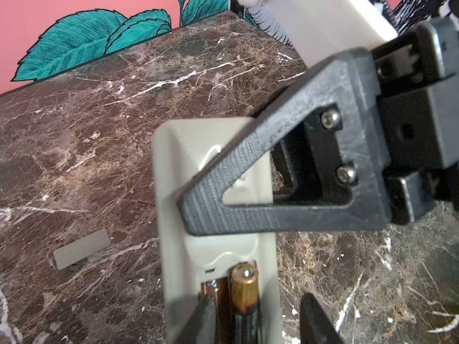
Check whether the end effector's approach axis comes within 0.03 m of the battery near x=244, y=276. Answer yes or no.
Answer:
yes
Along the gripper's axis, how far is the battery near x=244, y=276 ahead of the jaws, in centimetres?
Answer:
0.5 cm
